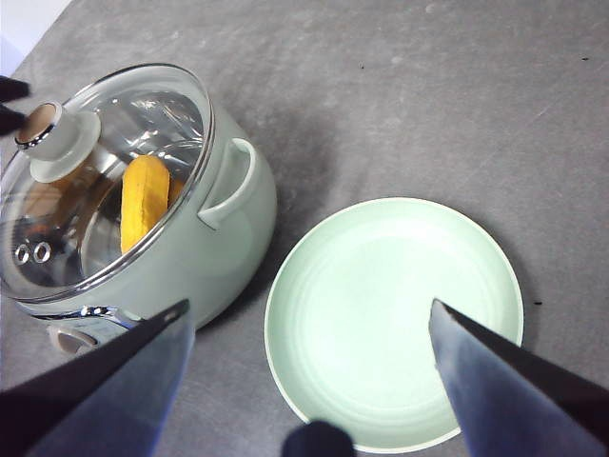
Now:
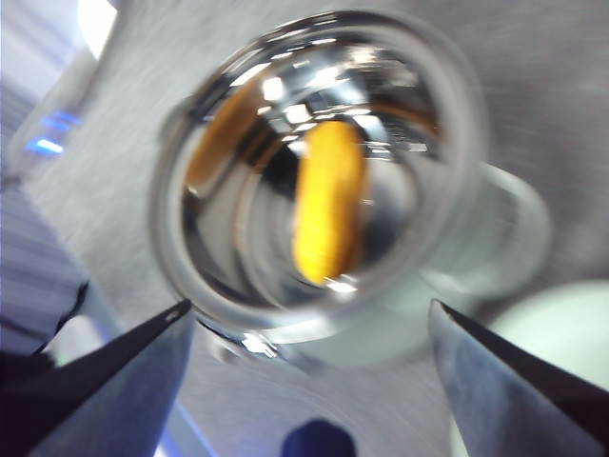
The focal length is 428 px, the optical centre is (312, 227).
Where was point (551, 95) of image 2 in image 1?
[306, 116]
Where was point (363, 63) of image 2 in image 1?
[156, 107]
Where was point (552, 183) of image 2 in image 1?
[315, 167]
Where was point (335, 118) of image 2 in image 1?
[150, 155]
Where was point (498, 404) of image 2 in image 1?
on the gripper
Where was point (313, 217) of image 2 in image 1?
[135, 219]
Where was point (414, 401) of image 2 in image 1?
[249, 348]
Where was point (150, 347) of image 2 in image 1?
on the gripper
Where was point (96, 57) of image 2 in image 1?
out of view
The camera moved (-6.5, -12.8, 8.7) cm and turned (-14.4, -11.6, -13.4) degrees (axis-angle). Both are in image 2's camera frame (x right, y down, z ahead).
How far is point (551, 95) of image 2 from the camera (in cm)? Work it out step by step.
Same point in image 1: (306, 116)
Lens distortion: small
Without the rotation = (306, 116) rotated by (14.4, 11.6, 13.4) degrees = (441, -1)
Shift in x = 441 - 551 = -110 px
Pixels from centre = 441 - 312 = 129 px
Depth = (focal length * move right - pixels from centre * move ahead) / shift = (428 * (-6.5) - 129 * 8.7) / (-110) = (-2782 - 1122.3) / (-110) = -3904.3 / (-110) = 35.5 cm
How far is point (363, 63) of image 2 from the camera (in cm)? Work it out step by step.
Same point in image 1: (156, 107)
Lens distortion: small
Without the rotation = (156, 107) rotated by (14.4, 11.6, 13.4) degrees = (283, -37)
Shift in y = -37 - 63 = -100 px
Pixels from centre = -37 - 227 = -264 px
Depth = (focal length * move down - pixels from centre * move ahead) / shift = (428 * (-12.8) - (-264) * 8.7) / (-100) = (-5478.4 - (-2296.8)) / (-100) = -3181.6 / (-100) = 31.8 cm
